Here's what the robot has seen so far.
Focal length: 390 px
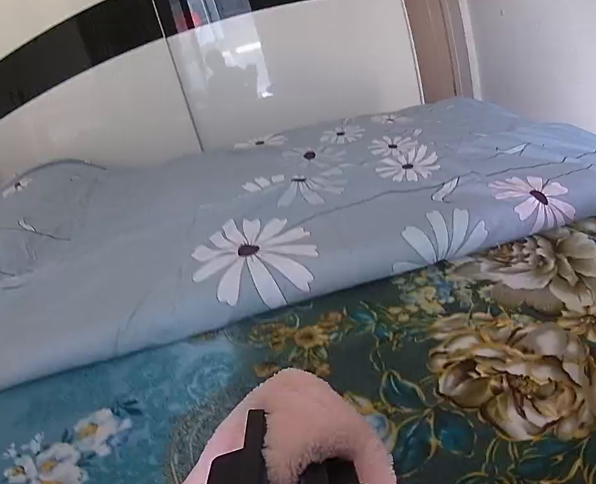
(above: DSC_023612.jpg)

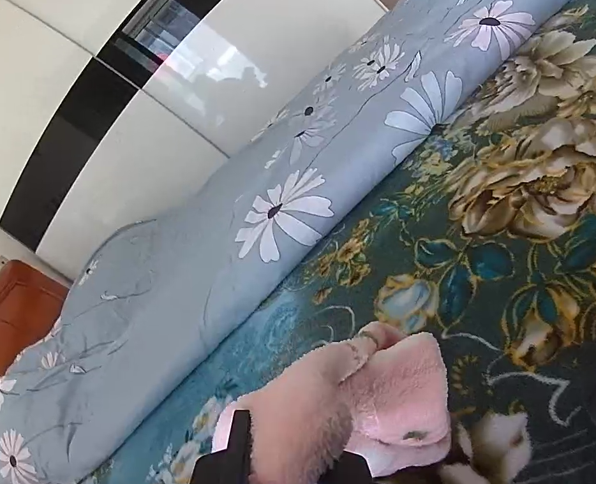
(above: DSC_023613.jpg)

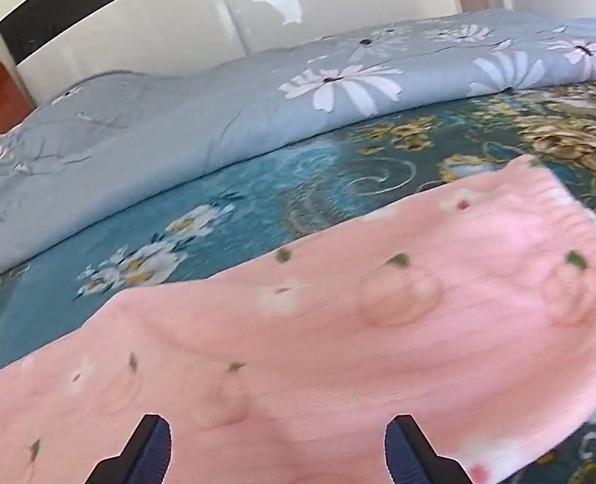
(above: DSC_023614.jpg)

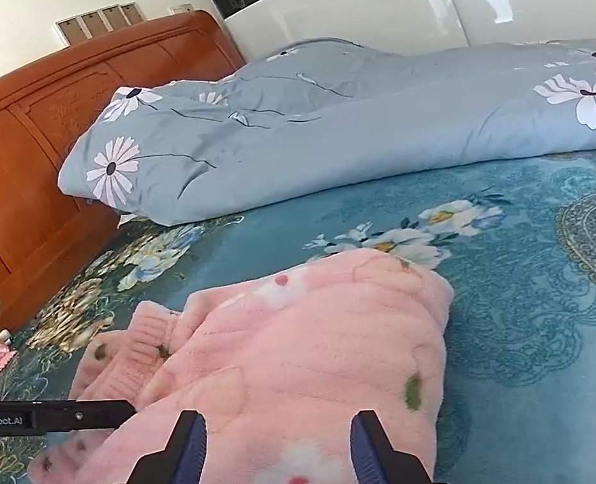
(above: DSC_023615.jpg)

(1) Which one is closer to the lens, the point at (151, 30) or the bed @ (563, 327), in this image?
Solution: bed @ (563, 327)
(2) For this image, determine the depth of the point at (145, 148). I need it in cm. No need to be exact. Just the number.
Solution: 82
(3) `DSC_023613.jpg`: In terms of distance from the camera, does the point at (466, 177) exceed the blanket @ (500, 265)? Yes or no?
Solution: Yes
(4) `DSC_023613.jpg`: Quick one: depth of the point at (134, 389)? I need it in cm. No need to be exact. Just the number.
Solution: 67
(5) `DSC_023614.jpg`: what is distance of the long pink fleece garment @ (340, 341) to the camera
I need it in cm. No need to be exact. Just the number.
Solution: 19
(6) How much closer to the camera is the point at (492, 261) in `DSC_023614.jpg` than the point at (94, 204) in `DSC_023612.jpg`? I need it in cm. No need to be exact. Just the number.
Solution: 99
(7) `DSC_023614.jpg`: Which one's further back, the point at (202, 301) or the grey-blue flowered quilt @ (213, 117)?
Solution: grey-blue flowered quilt @ (213, 117)
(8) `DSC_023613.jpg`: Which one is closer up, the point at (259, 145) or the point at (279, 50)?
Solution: point at (259, 145)
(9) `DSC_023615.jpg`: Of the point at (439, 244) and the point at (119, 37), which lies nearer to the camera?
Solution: point at (439, 244)
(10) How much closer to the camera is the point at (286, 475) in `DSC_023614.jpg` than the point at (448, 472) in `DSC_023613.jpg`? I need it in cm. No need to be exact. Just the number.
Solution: 6
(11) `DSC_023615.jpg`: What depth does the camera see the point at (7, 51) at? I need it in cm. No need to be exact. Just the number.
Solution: 92
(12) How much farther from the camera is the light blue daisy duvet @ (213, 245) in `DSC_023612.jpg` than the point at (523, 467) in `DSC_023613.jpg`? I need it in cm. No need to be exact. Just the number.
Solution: 45
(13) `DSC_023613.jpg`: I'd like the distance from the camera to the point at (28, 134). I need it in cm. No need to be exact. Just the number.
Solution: 156
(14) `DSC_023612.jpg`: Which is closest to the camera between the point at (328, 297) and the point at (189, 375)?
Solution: point at (189, 375)
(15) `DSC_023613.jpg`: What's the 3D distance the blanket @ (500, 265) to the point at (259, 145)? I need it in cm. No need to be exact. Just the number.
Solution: 102
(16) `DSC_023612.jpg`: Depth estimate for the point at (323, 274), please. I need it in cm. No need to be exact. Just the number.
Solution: 52
